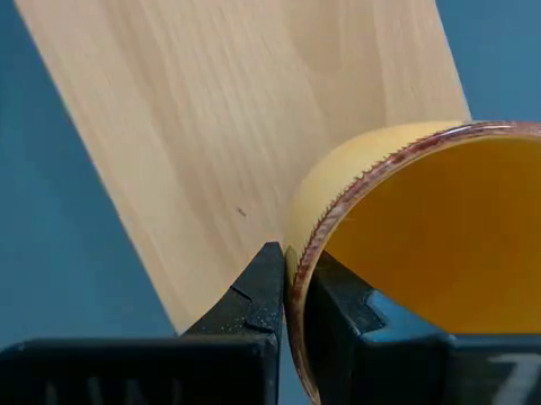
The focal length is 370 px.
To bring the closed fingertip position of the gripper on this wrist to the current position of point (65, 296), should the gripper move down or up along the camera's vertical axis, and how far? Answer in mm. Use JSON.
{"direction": "down", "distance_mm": 51}

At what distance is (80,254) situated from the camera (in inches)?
10.33

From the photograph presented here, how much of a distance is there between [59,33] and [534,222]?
23.1 cm

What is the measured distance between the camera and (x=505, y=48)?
229 millimetres

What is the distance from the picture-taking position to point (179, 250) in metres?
0.222

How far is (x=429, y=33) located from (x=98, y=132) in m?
0.186

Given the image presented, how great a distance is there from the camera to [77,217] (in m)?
0.257

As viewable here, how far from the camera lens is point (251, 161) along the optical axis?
0.685ft

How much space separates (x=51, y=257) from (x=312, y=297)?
0.248 meters

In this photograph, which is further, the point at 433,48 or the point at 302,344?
the point at 433,48

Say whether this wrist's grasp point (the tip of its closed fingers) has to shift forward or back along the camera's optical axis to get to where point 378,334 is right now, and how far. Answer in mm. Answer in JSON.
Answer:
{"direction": "back", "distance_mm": 51}

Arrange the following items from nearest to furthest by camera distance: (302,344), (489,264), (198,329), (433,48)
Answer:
(198,329)
(302,344)
(489,264)
(433,48)

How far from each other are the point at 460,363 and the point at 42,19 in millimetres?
236

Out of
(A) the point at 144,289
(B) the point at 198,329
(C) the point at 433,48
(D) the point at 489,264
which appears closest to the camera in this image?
(B) the point at 198,329

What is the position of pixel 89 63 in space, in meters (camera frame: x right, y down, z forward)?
(-0.097, -0.075, 0.194)

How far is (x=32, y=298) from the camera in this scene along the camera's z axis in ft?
0.886

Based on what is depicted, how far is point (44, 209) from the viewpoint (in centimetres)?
25.7

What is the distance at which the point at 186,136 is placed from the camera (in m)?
0.205

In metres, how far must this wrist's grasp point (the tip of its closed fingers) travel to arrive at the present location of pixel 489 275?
0.069

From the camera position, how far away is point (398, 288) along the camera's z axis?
0.134m

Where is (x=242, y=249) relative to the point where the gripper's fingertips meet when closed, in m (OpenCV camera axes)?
(-0.026, 0.009, 0.111)

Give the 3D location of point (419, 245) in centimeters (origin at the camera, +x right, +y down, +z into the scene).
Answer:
(5.5, 1.6, 13.6)

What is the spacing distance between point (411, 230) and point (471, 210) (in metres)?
0.021

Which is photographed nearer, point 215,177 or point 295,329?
point 295,329

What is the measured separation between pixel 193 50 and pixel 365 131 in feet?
0.335

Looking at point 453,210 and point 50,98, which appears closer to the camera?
point 453,210

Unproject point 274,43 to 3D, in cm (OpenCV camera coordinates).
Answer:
(0.2, -8.4, 19.2)
